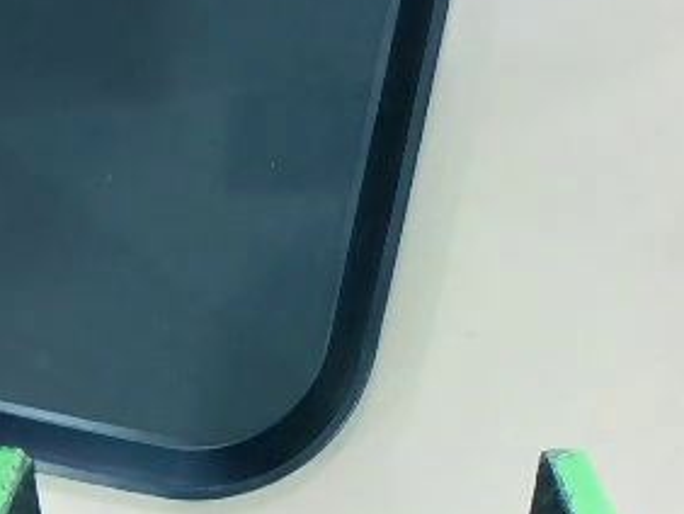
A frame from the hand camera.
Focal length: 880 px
Prompt: For this image, determine the depth of the surface at [161, 471]. I need it in millimeters. No need to be exact.
Response: 285 mm

Prompt: How much is the distance from the surface at [418, 263] to the surface at [333, 403]? I need it in millimeters. No need to be exact.
Response: 56 mm

Prompt: Quick one: depth of the surface at [377, 69]? I need it in millimeters. No need to be exact.
Response: 289 mm

Prompt: Depth to the surface at [333, 403], please. I need it in millimeters. No need to be exact.
Response: 288 mm

Prompt: In this photo, does the surface at [505, 277] lie less than 170 mm from the point the shot was taken from? Yes or no?
Response: no

